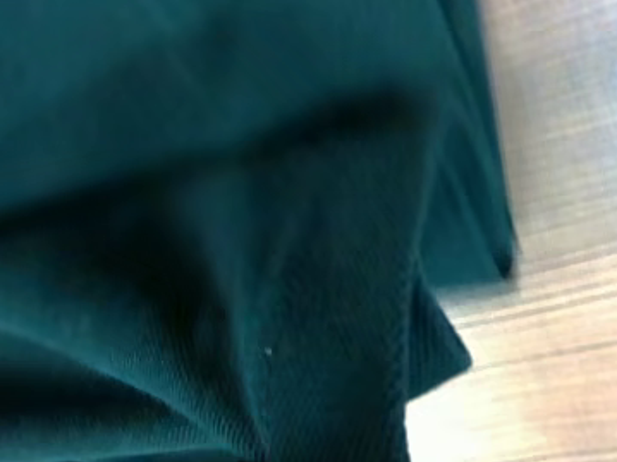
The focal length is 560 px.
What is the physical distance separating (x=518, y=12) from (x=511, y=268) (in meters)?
0.06

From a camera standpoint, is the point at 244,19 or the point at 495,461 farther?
the point at 495,461

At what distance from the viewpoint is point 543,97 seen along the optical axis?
0.381 feet

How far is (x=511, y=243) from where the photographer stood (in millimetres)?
136

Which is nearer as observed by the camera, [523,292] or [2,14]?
[2,14]

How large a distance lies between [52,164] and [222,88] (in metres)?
0.05

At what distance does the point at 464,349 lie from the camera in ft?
0.51

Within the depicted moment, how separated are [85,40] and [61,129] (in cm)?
2.4

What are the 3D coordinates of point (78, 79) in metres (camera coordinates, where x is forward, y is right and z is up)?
(0.125, -0.051, 0.034)

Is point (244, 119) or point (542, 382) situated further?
point (542, 382)

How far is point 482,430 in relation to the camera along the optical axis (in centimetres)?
17.4

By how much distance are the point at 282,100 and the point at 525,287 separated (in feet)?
0.26

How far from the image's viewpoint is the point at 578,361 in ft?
0.50

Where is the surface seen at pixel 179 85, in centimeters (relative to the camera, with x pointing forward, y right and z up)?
(12.3, -2.8, 3.2)

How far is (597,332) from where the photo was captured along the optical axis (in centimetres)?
14.6

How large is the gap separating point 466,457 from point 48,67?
0.17m

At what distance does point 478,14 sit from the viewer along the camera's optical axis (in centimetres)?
10.9

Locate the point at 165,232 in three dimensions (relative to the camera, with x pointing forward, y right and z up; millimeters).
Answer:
(145, -37, 0)

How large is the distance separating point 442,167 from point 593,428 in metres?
0.10

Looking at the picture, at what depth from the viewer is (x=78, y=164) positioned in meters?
0.14

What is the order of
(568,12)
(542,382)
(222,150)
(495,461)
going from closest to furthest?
(568,12) → (222,150) → (542,382) → (495,461)

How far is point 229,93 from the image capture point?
12.2 cm

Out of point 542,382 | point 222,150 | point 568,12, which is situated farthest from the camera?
point 542,382
